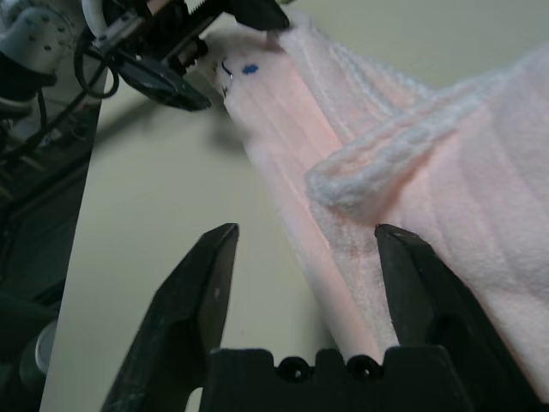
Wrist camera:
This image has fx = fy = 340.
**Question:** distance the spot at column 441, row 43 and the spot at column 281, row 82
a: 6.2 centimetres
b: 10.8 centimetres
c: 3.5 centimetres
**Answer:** b

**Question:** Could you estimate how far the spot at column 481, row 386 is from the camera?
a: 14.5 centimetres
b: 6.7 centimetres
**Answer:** b

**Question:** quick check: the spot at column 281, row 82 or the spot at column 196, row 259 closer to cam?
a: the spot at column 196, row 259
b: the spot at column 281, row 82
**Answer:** a

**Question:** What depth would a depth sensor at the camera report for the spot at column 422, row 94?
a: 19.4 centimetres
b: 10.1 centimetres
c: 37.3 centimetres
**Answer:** a

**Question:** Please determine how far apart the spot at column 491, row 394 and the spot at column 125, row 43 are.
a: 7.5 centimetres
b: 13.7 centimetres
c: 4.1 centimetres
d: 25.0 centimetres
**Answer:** d

